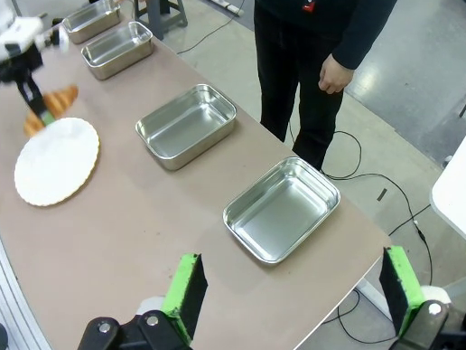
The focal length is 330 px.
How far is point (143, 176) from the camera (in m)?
0.606
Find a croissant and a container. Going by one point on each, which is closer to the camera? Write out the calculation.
Croissant: at (60, 100), depth ≈ 53.0 cm
Container: at (280, 211), depth ≈ 59.3 cm
Comparison: 53.0 < 59.3
Answer: croissant
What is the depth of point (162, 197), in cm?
58.7
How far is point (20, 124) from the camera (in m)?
0.654
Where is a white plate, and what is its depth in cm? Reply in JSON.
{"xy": [55, 162], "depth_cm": 59.8}
